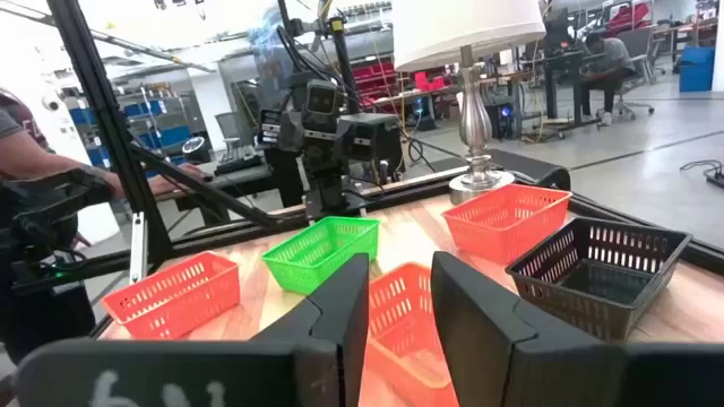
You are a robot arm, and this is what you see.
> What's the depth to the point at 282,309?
0.485 m.
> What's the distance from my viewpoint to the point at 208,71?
3.833 m, roughly.
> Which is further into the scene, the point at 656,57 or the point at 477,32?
Farther: the point at 656,57
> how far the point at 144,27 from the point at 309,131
roughly 4.089 m
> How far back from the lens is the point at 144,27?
It's 3.654 m away.
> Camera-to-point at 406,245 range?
About 0.598 m.
